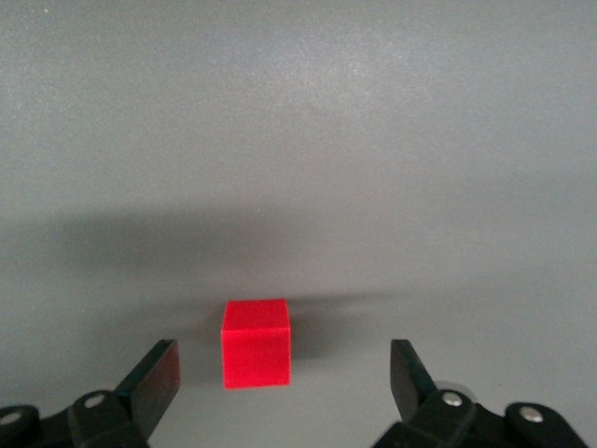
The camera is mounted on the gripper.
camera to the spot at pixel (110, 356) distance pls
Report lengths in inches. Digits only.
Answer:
8
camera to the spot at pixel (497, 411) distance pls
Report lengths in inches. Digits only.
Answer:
10
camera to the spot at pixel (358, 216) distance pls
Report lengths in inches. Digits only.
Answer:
8
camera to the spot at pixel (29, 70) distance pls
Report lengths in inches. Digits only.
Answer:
7
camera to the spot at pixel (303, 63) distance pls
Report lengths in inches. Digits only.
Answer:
8
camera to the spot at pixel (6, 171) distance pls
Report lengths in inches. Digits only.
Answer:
7
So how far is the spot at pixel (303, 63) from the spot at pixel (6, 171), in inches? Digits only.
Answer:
7
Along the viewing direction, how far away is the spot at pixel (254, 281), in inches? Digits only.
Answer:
8
